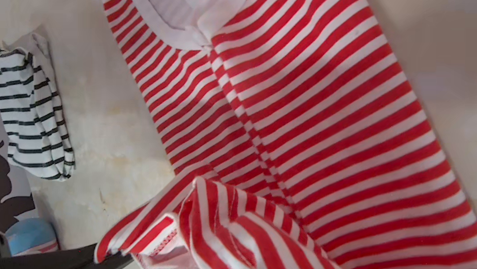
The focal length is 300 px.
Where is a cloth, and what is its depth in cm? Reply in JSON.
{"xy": [315, 196], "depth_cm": 16.7}
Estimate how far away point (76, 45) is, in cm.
33.7
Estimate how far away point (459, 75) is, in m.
0.131
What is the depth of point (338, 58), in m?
0.149
